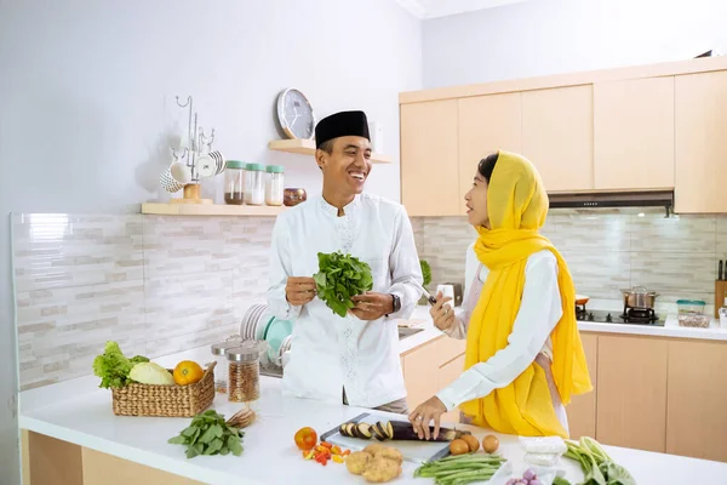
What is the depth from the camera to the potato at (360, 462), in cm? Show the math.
Opposite edges: (363, 450), (349, 472)
Real span across the line of sight ~ 6.3 cm
Span in the image = sqrt((363 - 349)**2 + (472 - 450)**2) = 26 px
Focal length ~ 590 px
Distance = focal length * real span / span in the image = 590 * 6.3 / 26 = 143.0 cm
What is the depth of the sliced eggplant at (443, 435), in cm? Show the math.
Opposite edges: (387, 428), (470, 434)
Real span across the line of sight ~ 22.5 cm
Span in the image = sqrt((470 - 387)**2 + (434 - 428)**2) = 83 px
Distance = focal length * real span / span in the image = 590 * 22.5 / 83 = 159.9 cm
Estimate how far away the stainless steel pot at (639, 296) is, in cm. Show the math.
Opposite edges: (622, 294), (657, 294)
Real span across the line of sight ~ 21.4 cm
Span in the image = 657 - 622 = 35 px
Distance = focal length * real span / span in the image = 590 * 21.4 / 35 = 360.7 cm
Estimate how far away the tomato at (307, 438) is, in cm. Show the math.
Opposite edges: (305, 426), (305, 451)
Real span across the line of sight ~ 6.6 cm
Span in the image = 451 - 426 = 25 px
Distance = focal length * real span / span in the image = 590 * 6.6 / 25 = 155.8 cm
